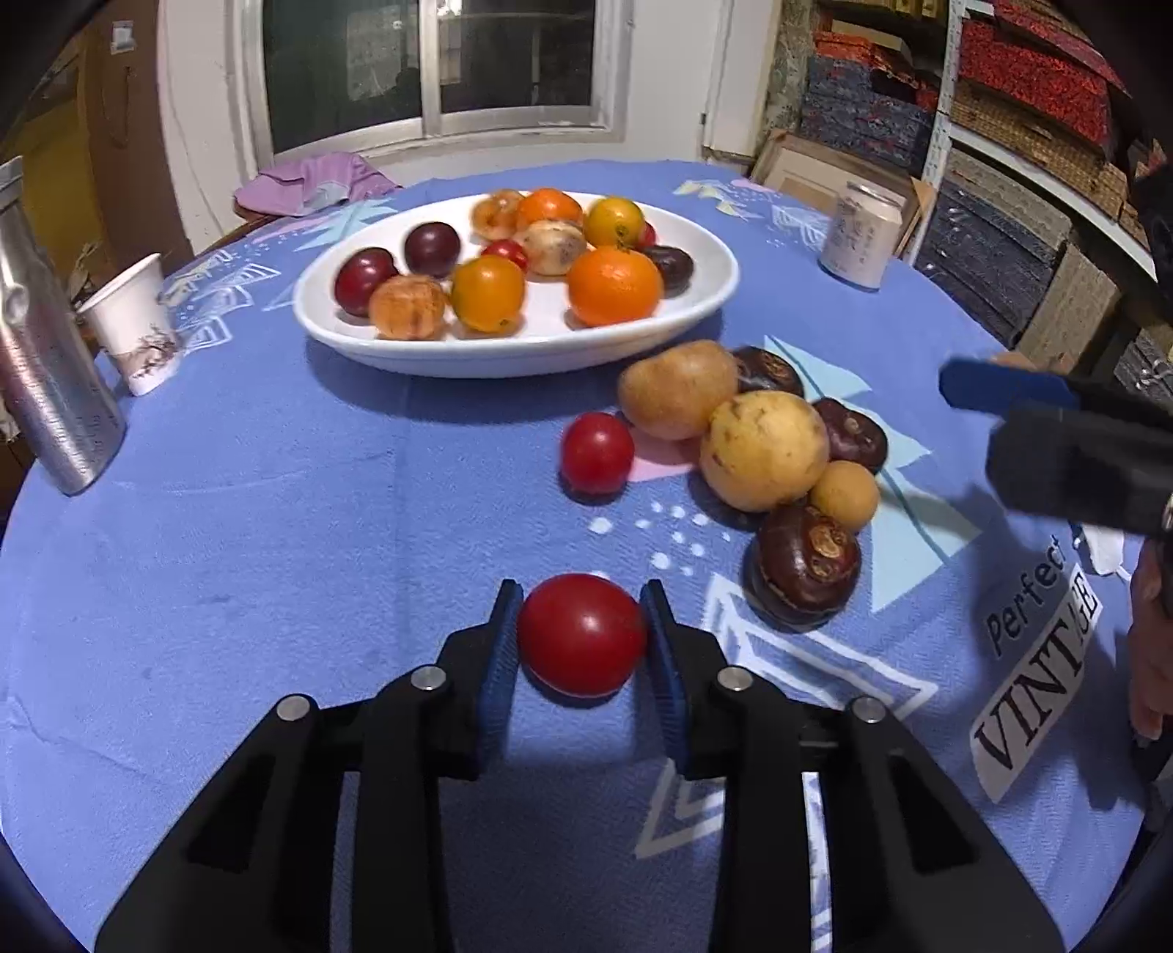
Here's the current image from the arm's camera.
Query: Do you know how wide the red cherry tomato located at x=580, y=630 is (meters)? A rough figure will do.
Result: 0.03 meters
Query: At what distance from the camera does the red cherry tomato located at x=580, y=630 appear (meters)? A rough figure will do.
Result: 0.10 meters
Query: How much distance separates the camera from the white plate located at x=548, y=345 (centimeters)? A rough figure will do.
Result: 15 centimeters
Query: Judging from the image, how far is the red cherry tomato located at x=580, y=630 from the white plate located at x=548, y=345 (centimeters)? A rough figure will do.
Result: 10 centimeters
